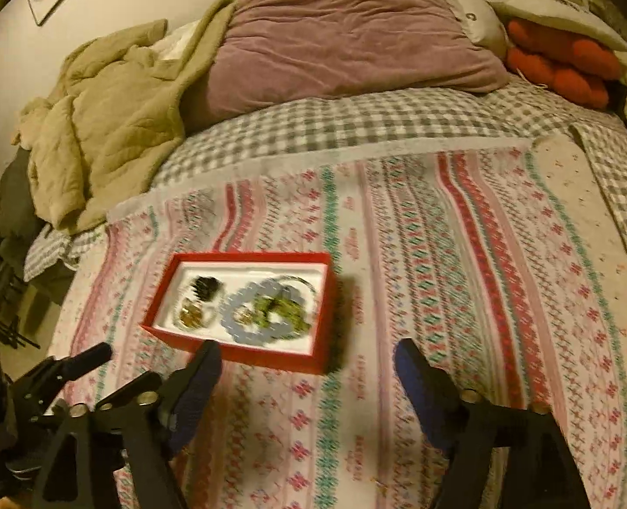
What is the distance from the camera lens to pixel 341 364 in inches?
8.66

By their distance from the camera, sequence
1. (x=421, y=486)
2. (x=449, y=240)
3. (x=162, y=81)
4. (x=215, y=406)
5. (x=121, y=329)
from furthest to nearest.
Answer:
(x=162, y=81)
(x=121, y=329)
(x=449, y=240)
(x=215, y=406)
(x=421, y=486)

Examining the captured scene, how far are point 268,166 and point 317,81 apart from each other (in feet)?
0.966

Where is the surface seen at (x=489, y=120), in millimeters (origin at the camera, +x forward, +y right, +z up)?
(357, 307, 240)

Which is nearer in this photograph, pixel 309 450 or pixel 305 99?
pixel 309 450

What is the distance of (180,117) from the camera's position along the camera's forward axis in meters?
0.516

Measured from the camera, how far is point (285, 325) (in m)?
0.211

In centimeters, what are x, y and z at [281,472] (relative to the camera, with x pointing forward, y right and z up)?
(16.8, -2.6, -18.0)

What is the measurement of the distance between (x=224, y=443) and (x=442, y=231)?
0.307 meters

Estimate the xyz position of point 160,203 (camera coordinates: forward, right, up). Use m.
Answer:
(0.404, -0.262, 0.092)

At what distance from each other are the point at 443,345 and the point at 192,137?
641 mm

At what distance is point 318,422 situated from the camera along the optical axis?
189 millimetres

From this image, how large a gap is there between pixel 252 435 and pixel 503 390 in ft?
0.719

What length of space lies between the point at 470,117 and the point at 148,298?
1.890 ft

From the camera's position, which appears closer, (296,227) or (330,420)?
(330,420)

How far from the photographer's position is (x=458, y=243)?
0.854ft

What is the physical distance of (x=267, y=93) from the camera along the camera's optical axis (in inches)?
20.55

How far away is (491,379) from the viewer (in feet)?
0.562

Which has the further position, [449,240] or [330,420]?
[449,240]

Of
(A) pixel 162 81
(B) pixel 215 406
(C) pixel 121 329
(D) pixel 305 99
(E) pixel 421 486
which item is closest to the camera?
(E) pixel 421 486

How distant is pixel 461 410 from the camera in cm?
6.3

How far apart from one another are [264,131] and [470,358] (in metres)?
0.447

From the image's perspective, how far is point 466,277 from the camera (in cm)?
23.5
